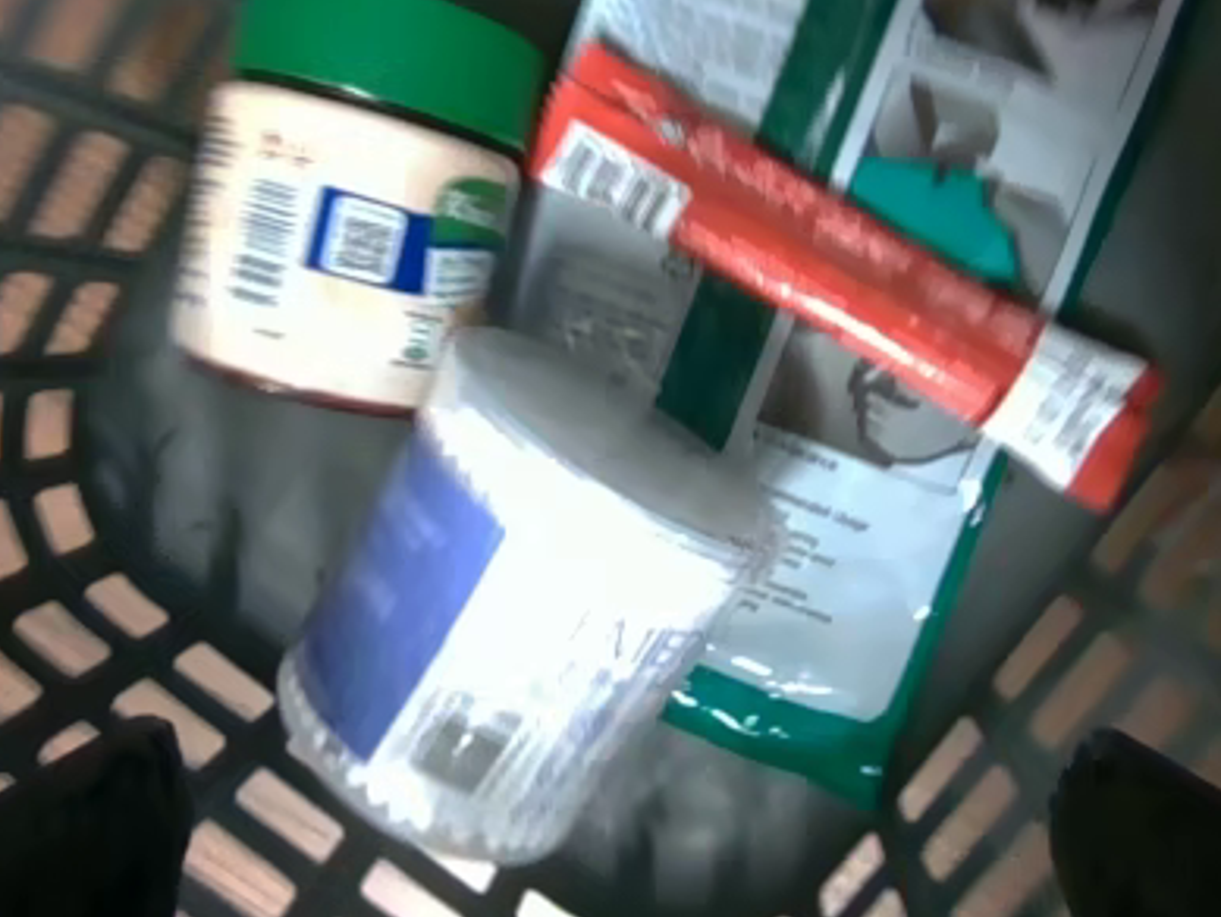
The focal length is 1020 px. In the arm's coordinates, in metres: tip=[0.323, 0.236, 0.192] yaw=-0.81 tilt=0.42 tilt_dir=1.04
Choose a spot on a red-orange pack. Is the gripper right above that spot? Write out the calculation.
Red-orange pack: at (1056, 394)
Spot straight below the gripper: (669, 588)
Offset right in the image ≈ 0.083 m
Offset up in the image ≈ 0.035 m
Image right, in the arm's axes = (cos(yaw), sin(yaw)) = (cos(-0.81), sin(-0.81)) = (0.689, -0.724)
Image up, in the arm's axes = (-sin(yaw), cos(yaw)) = (0.724, 0.689)
Move = offset right · image right + offset up · image up = 0.083 · (0.689, -0.724) + 0.035 · (0.724, 0.689) = (0.083, -0.036) m
Goal = tip + move = (0.323, 0.236) + (0.083, -0.036) = (0.406, 0.200) m
Length of the move = √(0.083² + (-0.036)²) = 0.090 m
Lined up (within 0.02 m)? 0.090 ≥ 0.02, so no
